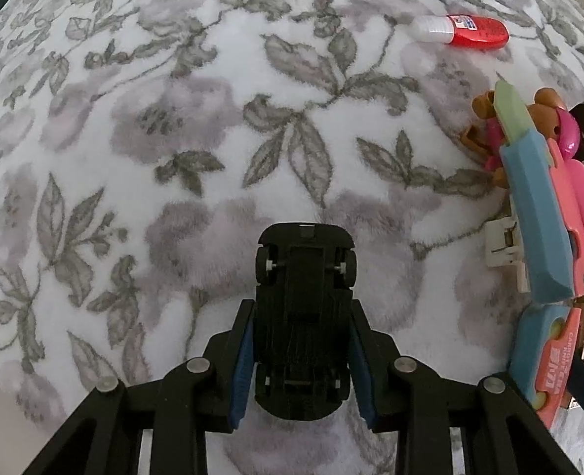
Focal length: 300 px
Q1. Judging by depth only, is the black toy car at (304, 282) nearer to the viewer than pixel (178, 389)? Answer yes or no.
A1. No.

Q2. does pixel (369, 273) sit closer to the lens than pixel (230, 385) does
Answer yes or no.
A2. No.

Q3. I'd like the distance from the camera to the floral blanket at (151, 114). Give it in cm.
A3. 14.5 centimetres.

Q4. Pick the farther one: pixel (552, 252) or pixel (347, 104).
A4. Pixel (347, 104).

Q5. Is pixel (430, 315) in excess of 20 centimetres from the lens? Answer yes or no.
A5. No.

